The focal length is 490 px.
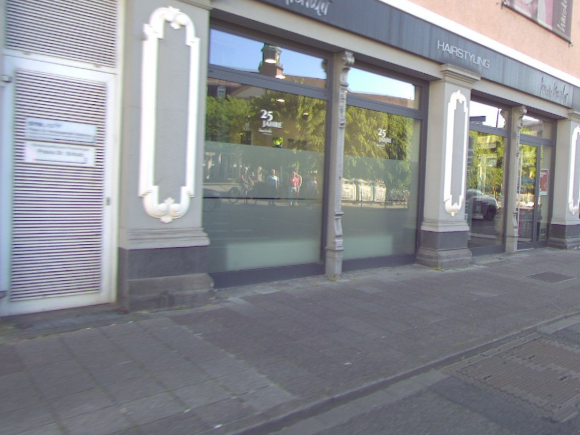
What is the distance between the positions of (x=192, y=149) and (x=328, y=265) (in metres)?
15.6

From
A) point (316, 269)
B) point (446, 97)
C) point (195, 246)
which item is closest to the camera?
point (316, 269)

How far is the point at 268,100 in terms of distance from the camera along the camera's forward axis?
11.1m

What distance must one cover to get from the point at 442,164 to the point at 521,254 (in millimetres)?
2887

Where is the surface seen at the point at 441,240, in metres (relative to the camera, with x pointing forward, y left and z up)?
(7.81, -2.49, -0.37)

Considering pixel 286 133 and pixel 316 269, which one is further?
pixel 286 133

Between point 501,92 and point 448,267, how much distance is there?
11.6 ft

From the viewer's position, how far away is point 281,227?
6475mm

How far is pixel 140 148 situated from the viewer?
123 ft

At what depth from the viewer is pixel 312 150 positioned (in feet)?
21.5

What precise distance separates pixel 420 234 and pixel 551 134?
5525 millimetres

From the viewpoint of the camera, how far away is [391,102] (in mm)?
7334

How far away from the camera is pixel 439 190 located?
787 cm

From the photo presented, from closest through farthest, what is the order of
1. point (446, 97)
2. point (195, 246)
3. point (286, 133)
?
point (446, 97)
point (195, 246)
point (286, 133)

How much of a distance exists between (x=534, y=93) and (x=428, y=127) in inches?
130

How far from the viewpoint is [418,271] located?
284 inches

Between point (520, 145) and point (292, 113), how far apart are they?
18.9 ft

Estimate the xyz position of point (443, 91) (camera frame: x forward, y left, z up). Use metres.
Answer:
(7.72, -2.52, 1.99)

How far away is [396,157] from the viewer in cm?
806

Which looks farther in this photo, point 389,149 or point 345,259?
point 389,149

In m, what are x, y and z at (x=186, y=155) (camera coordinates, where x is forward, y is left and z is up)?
(21.33, 4.33, 2.53)

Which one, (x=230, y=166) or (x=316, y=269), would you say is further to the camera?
(x=316, y=269)

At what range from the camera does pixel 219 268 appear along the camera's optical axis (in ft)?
19.9
